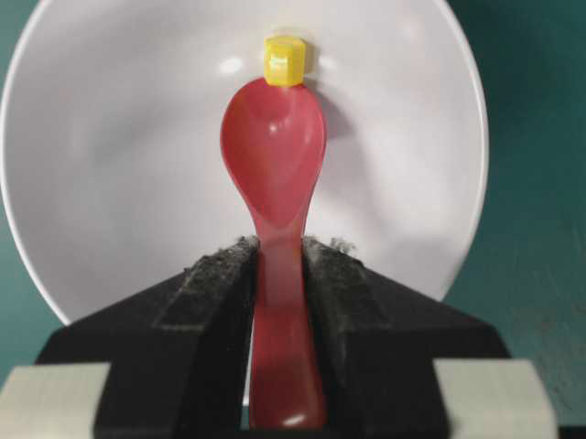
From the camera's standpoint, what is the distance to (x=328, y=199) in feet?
0.764

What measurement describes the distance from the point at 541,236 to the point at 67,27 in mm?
188

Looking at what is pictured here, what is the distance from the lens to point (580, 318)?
0.759 ft

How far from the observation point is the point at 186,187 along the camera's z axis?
9.32 inches

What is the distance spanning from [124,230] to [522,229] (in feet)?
0.501

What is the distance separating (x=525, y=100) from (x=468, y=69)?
74 mm

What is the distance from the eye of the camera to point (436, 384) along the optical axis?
78 millimetres

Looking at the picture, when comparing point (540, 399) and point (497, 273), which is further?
point (497, 273)

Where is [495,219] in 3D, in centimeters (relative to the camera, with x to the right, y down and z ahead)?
(8.1, -0.4, 23.4)

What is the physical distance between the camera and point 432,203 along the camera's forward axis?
0.193 metres

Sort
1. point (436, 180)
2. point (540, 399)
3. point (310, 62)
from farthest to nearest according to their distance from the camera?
point (310, 62)
point (436, 180)
point (540, 399)

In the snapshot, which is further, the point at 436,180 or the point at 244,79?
the point at 244,79

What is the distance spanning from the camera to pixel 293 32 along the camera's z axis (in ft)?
0.702

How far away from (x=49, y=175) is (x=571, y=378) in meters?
0.210

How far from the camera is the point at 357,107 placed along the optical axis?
0.732 ft

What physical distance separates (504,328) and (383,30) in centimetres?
12.5

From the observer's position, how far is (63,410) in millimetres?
73

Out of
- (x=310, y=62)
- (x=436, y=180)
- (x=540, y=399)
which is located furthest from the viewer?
(x=310, y=62)

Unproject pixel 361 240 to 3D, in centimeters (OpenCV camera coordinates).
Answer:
(2.7, 0.5, 22.2)

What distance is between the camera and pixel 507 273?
0.234 meters

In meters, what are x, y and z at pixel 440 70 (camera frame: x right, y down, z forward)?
(0.046, -0.048, 0.180)

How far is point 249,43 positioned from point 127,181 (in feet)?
0.228
